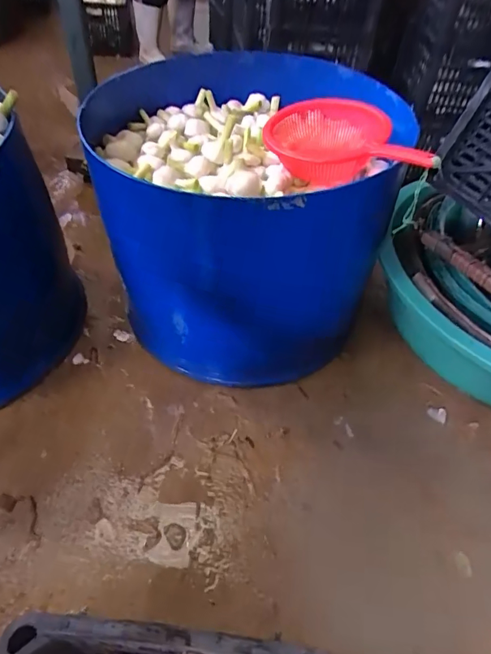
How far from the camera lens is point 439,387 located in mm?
966

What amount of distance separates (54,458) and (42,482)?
0.158 feet

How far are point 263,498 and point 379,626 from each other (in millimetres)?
262

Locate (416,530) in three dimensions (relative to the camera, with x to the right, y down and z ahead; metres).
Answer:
(0.304, 0.362, 0.781)

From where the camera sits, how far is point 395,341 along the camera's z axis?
1.02 m

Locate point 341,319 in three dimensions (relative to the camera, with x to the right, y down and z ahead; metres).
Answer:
(0.196, -0.016, 0.894)

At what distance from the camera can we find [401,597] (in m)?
0.71

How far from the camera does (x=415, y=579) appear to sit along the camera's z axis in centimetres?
72.8

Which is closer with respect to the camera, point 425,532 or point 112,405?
point 425,532

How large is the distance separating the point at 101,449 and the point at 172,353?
24.4cm

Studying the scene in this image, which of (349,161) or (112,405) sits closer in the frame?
(349,161)

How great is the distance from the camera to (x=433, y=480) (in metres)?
0.85

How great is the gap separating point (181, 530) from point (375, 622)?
1.117 feet

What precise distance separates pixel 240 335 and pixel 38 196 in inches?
20.40

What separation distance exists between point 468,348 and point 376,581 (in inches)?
17.38

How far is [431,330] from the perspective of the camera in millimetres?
891

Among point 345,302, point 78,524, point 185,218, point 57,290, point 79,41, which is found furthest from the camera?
point 79,41

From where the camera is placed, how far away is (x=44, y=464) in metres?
0.84

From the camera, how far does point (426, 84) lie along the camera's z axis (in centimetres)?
119.1

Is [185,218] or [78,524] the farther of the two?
[78,524]

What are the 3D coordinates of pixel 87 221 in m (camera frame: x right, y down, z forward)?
(-0.581, -0.389, 1.620)

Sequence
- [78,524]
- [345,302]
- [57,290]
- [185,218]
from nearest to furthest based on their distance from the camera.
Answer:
[185,218] → [78,524] → [345,302] → [57,290]

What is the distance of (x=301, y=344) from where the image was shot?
902 mm
